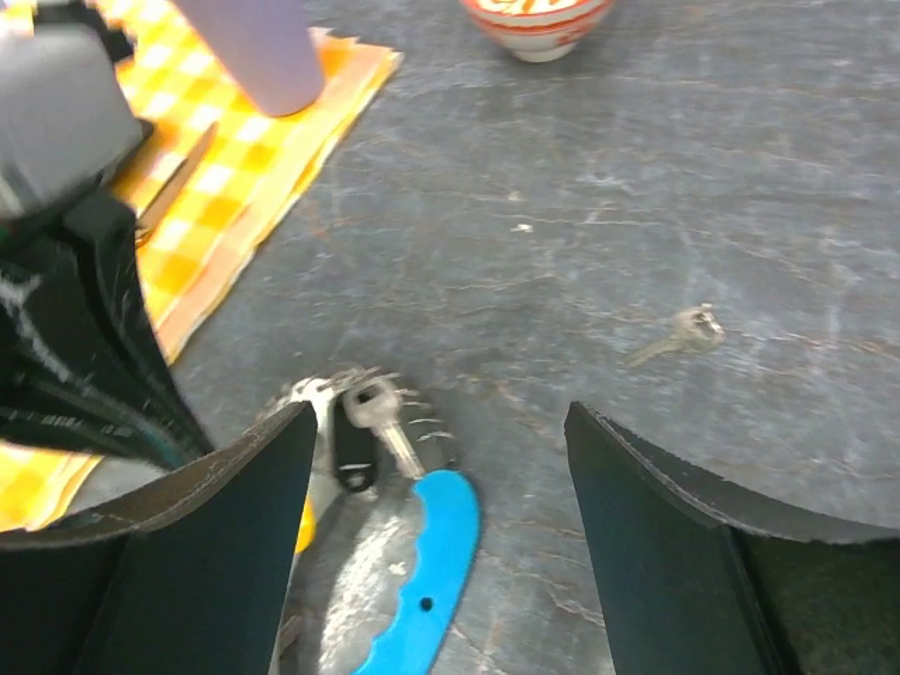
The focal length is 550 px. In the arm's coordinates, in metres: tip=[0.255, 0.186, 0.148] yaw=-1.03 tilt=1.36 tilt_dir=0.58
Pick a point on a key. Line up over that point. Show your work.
Key: pixel (698, 333)
Spot straight below the gripper: (499, 510)
Error right in the picture ≈ 0.107 m
Error up in the picture ≈ 0.083 m
Picture right, in the arm's axes = (cos(yaw), sin(yaw)) = (cos(-1.03), sin(-1.03)) = (0.515, -0.857)
Picture up, in the arm's axes = (-sin(yaw), cos(yaw)) = (0.857, 0.515)
Move = error right * picture right + error up * picture up = 0.107 * (0.515, -0.857) + 0.083 * (0.857, 0.515) = (0.126, -0.049) m
New position = tip + move = (0.255, 0.186) + (0.126, -0.049) = (0.381, 0.137) m
Distance to move = sqrt(0.126^2 + (-0.049)^2) = 0.135 m
Already lined up (within 0.02 m)? 0.135 >= 0.02, so no
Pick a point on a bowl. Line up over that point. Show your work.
Bowl: pixel (539, 28)
Spot straight below the gripper: (499, 510)
Error right in the picture ≈ 0.046 m
Error up in the picture ≈ 0.275 m
Picture right, in the arm's axes = (cos(yaw), sin(yaw)) = (cos(-1.03), sin(-1.03)) = (0.515, -0.857)
Picture up, in the arm's axes = (-sin(yaw), cos(yaw)) = (0.857, 0.515)
Move = error right * picture right + error up * picture up = 0.046 * (0.515, -0.857) + 0.275 * (0.857, 0.515) = (0.259, 0.102) m
New position = tip + move = (0.255, 0.186) + (0.259, 0.102) = (0.514, 0.288) m
Distance to move = sqrt(0.259^2 + 0.102^2) = 0.278 m
Already lined up (within 0.02 m)? 0.278 >= 0.02, so no
